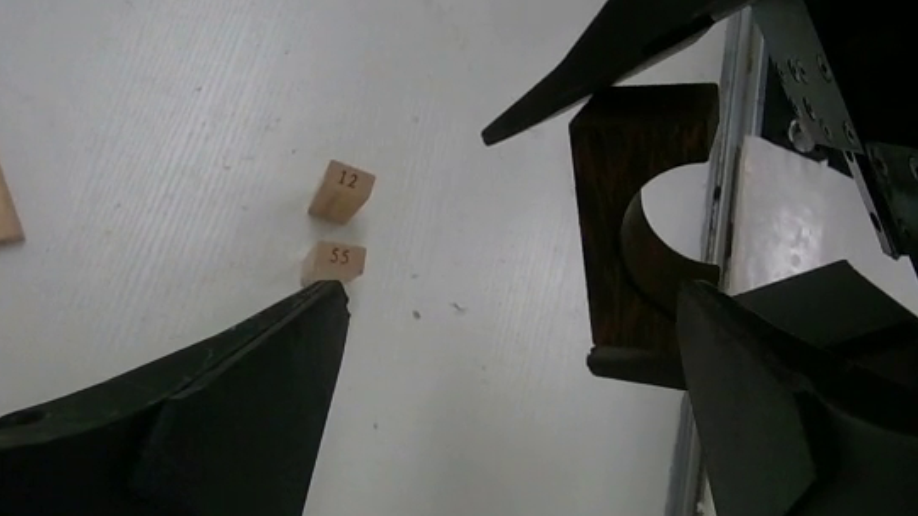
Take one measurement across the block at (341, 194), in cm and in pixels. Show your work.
Actual size ≈ 2.4 cm
Edge pixels: (320, 185), (363, 204)
Apparent size = sqrt((363 - 320)^2 + (204 - 185)^2) = 47 px
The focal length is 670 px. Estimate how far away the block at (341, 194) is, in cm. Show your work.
Depth = focal length * actual size / apparent size = 670 * 2.4 / 47 = 34.2 cm
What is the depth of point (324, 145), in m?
0.42
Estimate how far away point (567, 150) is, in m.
0.49
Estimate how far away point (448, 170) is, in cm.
44.7
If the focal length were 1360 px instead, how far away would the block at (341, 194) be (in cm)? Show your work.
Depth = focal length * actual size / apparent size = 1360 * 2.4 / 47 = 69.4 cm
